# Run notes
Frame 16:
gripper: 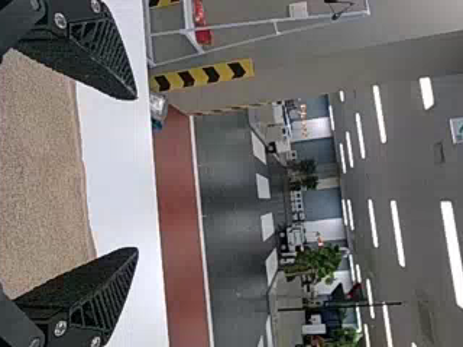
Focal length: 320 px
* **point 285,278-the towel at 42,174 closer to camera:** The towel at 42,174.
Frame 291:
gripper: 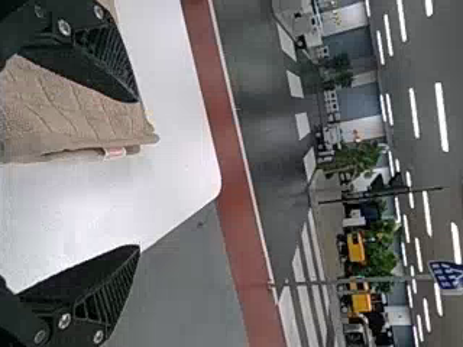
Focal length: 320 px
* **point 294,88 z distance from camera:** 7.00 m.
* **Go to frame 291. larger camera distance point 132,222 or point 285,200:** Point 285,200.
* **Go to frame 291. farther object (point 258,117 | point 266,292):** Point 258,117.
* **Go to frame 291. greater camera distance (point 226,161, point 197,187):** Point 226,161.
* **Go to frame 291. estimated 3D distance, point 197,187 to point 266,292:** 3.01 m.
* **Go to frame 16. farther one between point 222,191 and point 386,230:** Point 386,230.
